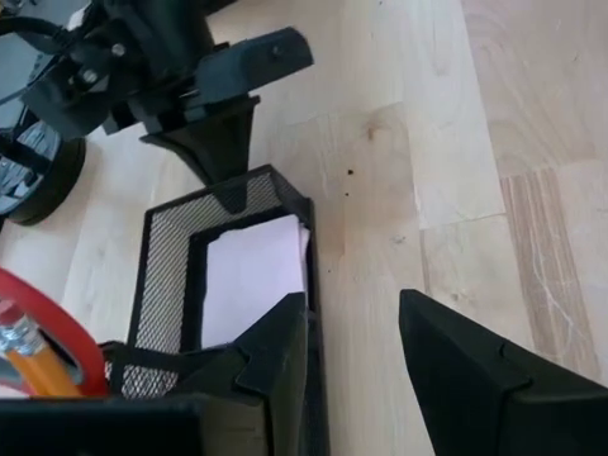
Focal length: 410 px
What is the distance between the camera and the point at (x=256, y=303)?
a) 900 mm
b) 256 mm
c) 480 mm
b

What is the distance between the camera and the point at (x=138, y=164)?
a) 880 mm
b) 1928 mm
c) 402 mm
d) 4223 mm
c

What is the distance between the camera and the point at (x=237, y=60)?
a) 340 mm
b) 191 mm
b

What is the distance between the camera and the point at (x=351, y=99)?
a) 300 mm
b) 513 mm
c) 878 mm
a

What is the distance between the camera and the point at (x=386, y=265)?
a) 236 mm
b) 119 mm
a

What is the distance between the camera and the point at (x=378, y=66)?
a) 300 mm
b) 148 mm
a

